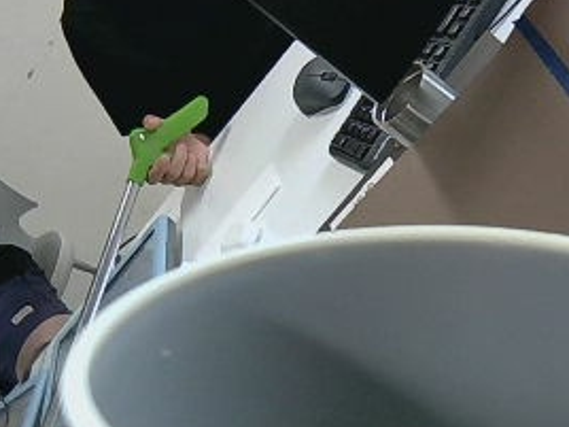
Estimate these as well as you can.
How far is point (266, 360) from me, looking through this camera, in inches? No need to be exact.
6 inches.
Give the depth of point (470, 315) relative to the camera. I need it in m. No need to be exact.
0.15 meters.
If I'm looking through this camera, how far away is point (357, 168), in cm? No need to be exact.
103 centimeters.
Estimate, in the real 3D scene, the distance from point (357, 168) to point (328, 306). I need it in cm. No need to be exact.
88 centimeters.
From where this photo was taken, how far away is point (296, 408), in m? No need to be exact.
0.15 meters.
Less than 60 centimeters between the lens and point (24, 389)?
No.
